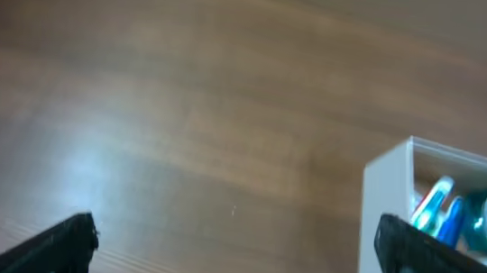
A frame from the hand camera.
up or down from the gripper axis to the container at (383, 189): down
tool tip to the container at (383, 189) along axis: 22.0 cm
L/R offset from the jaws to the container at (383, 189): right: 18.3 cm
